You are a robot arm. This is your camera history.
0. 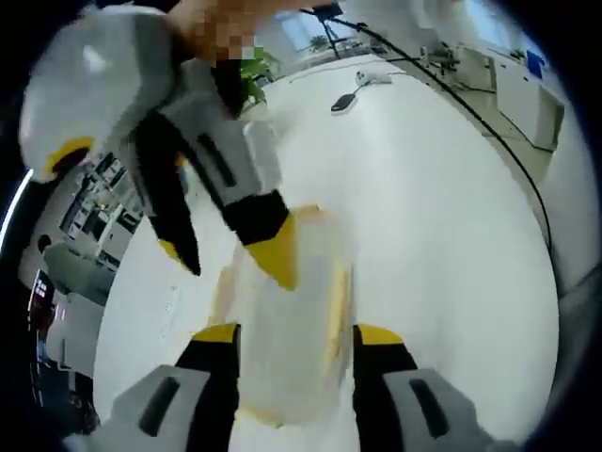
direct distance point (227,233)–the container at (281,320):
7.7 in
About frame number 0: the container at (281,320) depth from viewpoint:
8.3 in
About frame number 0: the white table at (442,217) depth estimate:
7.5 in
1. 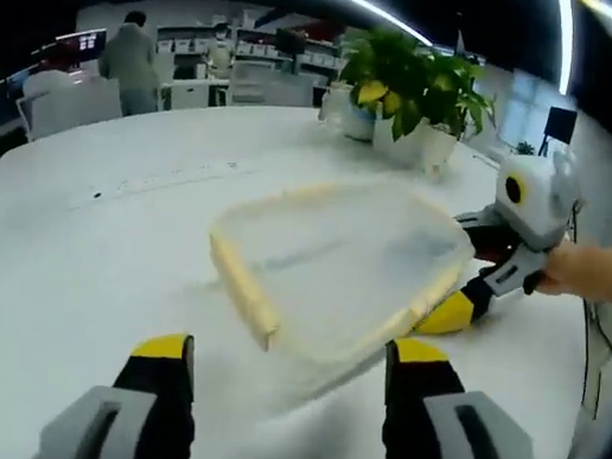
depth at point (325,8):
159.8 in
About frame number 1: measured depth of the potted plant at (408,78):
15.2 in
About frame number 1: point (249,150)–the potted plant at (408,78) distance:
13.4 in
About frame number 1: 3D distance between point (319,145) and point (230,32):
222.4 in
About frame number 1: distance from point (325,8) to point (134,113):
199.7 in
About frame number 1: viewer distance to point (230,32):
159.4 in
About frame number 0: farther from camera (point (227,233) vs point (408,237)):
Point (227,233)
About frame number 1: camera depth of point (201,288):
7.1 in
